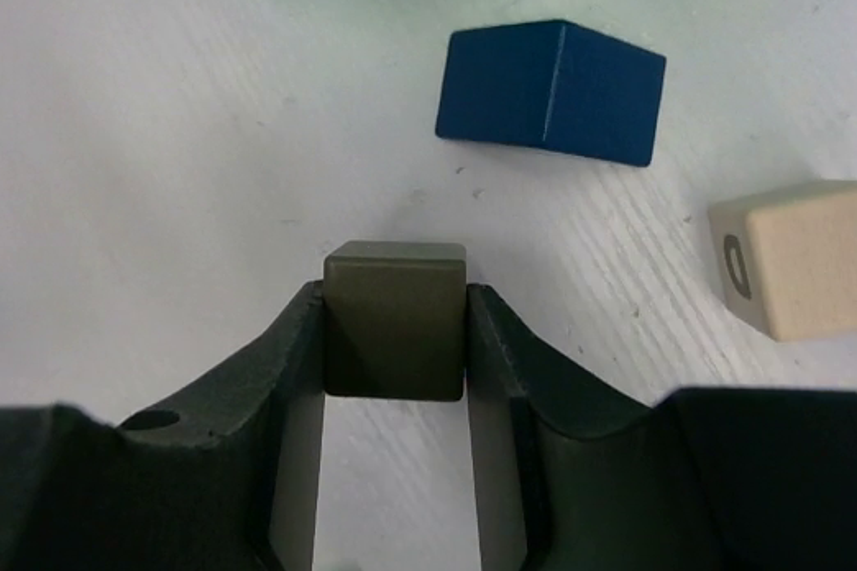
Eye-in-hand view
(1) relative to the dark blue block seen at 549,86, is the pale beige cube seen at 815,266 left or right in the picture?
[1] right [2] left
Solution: [1]
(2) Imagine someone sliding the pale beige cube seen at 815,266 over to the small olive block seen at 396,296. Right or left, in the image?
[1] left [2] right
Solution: [1]
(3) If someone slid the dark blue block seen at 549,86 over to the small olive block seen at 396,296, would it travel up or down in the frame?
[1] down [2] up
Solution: [1]
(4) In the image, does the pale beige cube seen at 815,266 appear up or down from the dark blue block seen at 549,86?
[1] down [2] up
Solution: [1]
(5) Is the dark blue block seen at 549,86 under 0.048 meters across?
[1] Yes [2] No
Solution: [1]
